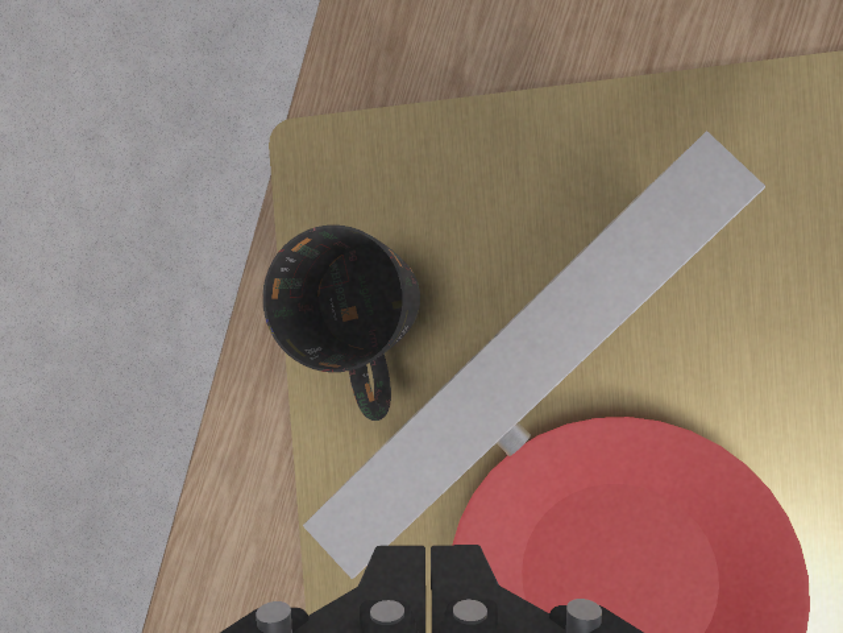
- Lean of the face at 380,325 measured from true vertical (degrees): 90
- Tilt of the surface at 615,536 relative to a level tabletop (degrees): 0
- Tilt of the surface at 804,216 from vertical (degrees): 90
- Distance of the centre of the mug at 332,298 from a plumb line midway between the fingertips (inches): 4
